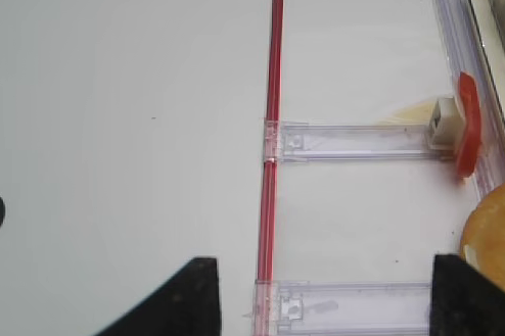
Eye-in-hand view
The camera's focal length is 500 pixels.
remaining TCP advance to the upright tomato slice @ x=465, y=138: 0.232 m
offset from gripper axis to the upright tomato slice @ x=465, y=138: 0.101 m right / 0.034 m down
